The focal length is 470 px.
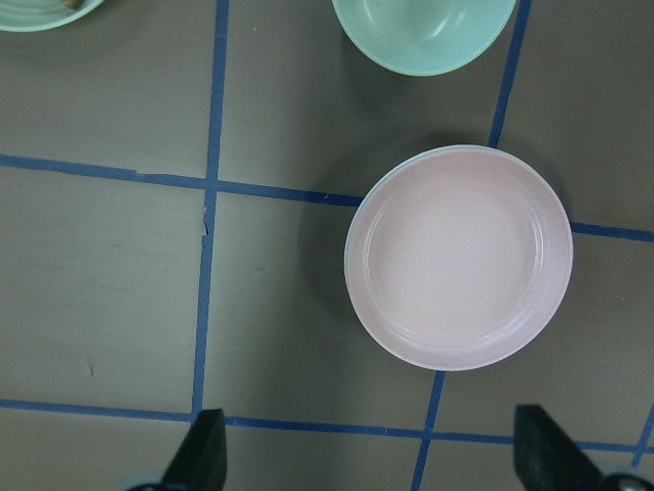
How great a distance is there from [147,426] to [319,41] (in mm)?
407

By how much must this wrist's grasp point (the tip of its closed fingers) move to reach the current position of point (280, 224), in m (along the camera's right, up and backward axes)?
(-0.058, 0.078, -0.275)

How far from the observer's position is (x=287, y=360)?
47.4 cm

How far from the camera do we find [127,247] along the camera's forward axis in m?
0.432

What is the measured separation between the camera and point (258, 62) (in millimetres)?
395

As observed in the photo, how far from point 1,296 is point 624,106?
59.4cm

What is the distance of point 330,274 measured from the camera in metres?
0.452

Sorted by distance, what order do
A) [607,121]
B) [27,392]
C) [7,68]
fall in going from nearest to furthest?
[7,68]
[607,121]
[27,392]

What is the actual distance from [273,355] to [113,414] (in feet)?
0.572

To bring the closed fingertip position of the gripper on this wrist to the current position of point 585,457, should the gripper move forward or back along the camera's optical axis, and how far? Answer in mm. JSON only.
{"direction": "back", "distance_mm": 45}

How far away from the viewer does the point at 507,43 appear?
402mm

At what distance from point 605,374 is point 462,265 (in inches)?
8.29

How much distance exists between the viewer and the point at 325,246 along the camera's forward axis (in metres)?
0.443

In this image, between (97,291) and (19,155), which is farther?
(97,291)

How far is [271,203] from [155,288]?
13.7 centimetres

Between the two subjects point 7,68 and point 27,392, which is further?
point 27,392

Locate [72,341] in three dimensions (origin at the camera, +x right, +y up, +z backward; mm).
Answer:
(-248, -90, -455)

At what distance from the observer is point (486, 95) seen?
0.413 metres

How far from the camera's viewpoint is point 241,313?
1.500ft

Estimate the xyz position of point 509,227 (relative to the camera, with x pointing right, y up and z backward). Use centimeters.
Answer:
(16.6, 1.8, -43.7)

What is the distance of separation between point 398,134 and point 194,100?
6.96 inches

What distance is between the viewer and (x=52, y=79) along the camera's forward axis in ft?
1.278

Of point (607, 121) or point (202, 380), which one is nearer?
point (607, 121)

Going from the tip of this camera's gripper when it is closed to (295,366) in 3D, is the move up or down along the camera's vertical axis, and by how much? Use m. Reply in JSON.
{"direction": "down", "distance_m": 0.062}

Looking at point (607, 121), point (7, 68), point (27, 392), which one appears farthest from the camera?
point (27, 392)

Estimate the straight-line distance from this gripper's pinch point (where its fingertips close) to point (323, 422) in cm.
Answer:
36.0

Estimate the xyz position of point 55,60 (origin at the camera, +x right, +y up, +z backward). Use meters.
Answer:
(-0.224, 0.152, -0.386)
